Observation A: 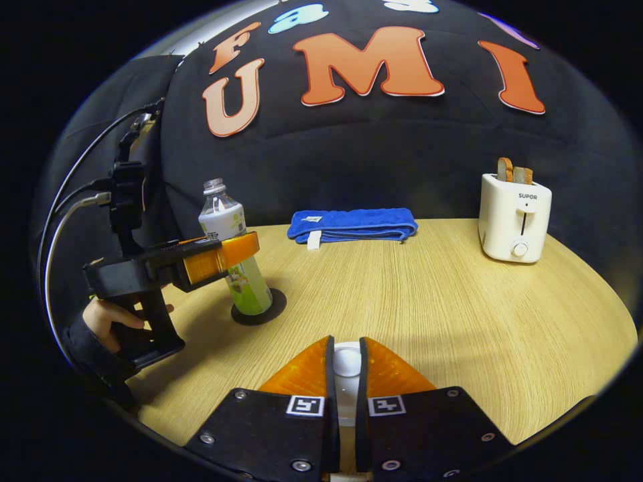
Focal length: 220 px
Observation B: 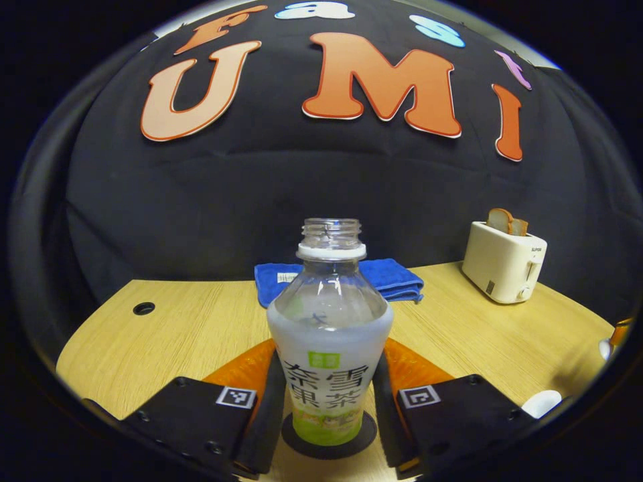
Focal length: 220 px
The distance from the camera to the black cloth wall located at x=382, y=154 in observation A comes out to 50.1 centimetres.
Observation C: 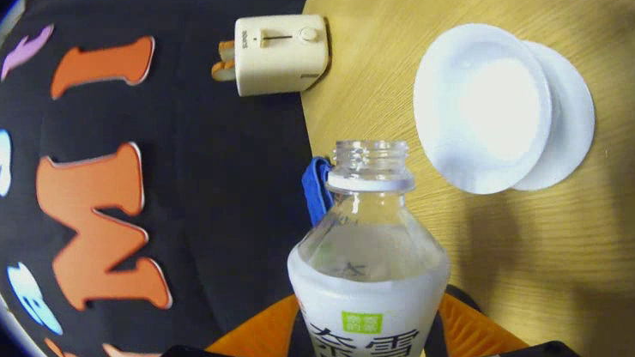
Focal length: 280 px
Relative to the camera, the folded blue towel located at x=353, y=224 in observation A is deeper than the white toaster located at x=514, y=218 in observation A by 28.2 centimetres.
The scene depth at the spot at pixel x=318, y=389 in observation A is 8.0 centimetres.
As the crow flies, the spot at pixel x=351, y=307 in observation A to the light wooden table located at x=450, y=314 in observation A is 13.6 centimetres.
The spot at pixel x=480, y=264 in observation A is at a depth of 30.8 centimetres.
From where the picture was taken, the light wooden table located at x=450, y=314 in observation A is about 22.0 centimetres away.
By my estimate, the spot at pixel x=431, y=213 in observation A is 54.6 centimetres from the camera.
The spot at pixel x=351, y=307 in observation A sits 28.2 centimetres from the camera.
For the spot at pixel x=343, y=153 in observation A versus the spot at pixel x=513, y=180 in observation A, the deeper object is the spot at pixel x=343, y=153 in observation A.
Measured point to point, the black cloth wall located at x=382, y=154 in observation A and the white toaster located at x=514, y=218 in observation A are 36.8 centimetres apart.
